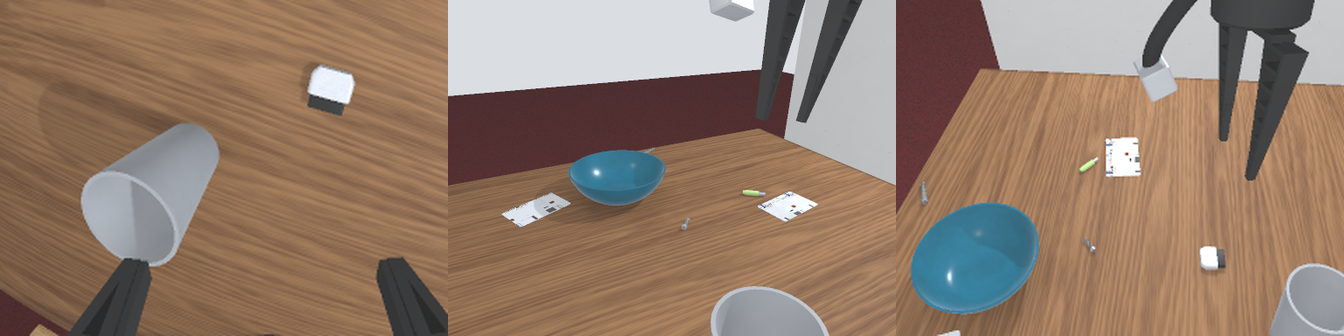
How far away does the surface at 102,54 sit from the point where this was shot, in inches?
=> 12.6
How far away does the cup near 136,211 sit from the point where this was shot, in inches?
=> 11.6
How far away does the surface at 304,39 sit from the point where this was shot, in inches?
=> 10.3
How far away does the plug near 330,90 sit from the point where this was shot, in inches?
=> 10.4
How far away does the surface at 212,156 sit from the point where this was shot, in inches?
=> 12.2
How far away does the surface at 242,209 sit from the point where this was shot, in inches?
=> 13.6
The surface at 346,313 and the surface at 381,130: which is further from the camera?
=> surface at 346,313
